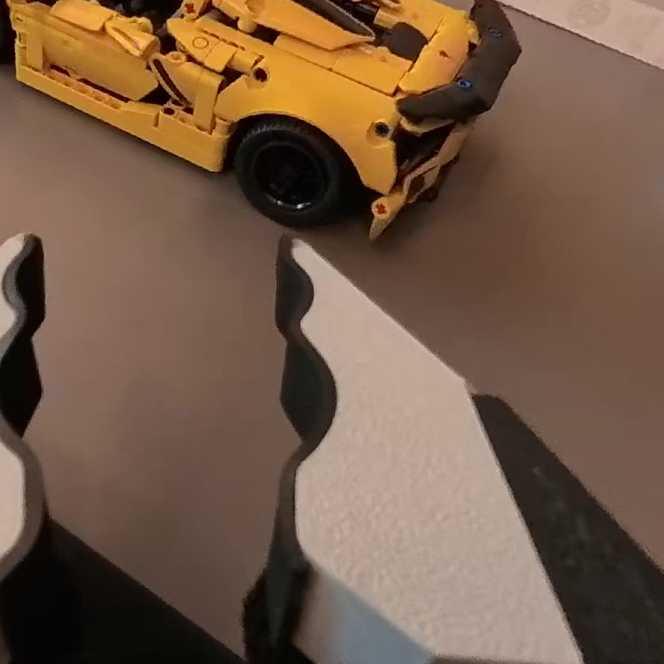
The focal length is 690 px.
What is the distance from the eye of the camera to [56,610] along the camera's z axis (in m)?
0.149

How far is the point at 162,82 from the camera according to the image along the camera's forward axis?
26.0 centimetres

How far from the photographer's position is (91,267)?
0.774 ft

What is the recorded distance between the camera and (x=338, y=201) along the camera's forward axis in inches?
10.40

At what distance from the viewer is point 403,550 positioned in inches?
3.00

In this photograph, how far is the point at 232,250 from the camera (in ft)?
0.859
